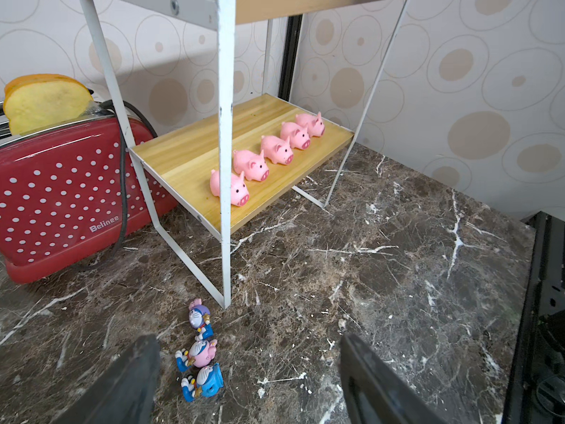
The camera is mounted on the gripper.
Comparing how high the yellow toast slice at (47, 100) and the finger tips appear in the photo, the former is higher.
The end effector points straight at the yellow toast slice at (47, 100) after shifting 26cm left and 7cm up.
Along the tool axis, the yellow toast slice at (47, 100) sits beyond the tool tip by 27cm.
